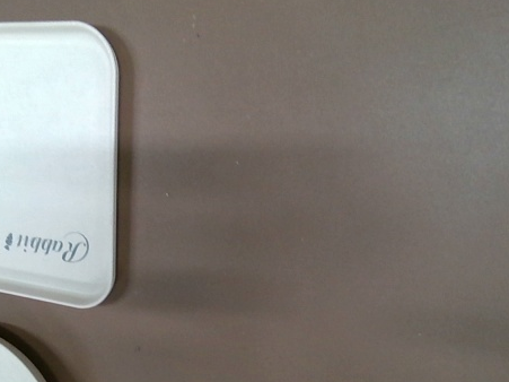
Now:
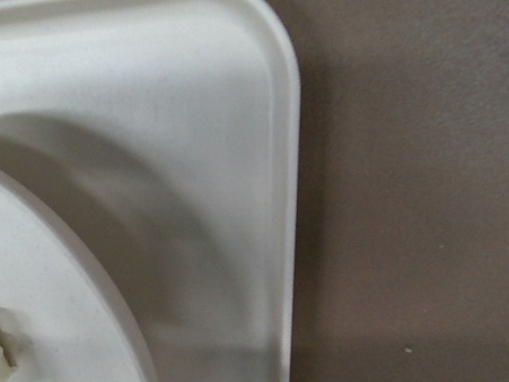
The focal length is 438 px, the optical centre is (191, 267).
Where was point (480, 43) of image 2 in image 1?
[185, 54]
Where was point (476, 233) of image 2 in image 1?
[190, 132]
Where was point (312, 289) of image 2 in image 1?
[130, 159]
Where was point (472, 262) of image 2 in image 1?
[190, 146]
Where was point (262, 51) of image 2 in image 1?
[110, 49]
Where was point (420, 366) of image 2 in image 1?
[174, 198]
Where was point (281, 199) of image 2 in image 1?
[117, 115]
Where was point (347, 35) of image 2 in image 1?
[141, 46]
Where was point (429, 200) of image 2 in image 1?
[173, 117]
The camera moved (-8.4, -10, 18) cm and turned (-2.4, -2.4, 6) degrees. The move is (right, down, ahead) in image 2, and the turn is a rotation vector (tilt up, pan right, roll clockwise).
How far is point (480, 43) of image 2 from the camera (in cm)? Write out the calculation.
In image 1: (185, 54)
Lens distortion: small
With the camera's turn undone = (185, 54) rotated by (2.4, 2.4, -6) degrees = (180, 32)
Parallax in x = 180 − 480 = -300 px
Pixels from centre = 180 − 191 = -11 px
Depth = (focal length × move right − pixels from centre × move ahead) / parallax = (438 × (-8.4) − (-11) × 18) / (-300) = (-3679.2 − (-198)) / (-300) = -3481.2 / (-300) = 11.6 cm
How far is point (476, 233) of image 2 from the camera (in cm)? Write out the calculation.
In image 1: (190, 132)
Lens distortion: small
With the camera's turn undone = (190, 132) rotated by (2.4, 2.4, -6) degrees = (193, 112)
Parallax in x = 193 − 476 = -283 px
Pixels from centre = 193 − 191 = 2 px
Depth = (focal length × move right − pixels from centre × move ahead) / parallax = (438 × (-8.4) − 2 × 18) / (-283) = (-3679.2 − 36) / (-283) = -3715.2 / (-283) = 13.1 cm
